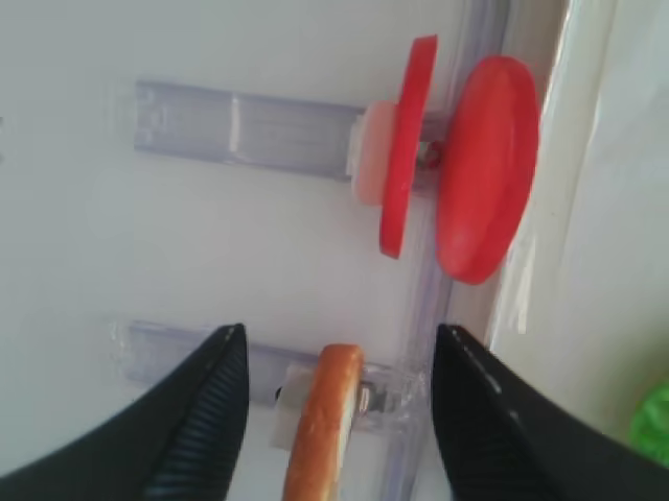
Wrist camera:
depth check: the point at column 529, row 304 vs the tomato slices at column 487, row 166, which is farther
The point at column 529, row 304.
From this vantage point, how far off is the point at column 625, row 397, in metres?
About 0.250 metres.
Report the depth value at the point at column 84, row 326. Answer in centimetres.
About 29.0 centimetres.
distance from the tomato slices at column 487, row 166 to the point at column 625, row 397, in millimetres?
About 163 millimetres.
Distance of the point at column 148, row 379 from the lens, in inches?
About 11.4 inches.
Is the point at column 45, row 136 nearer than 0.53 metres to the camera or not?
Yep.
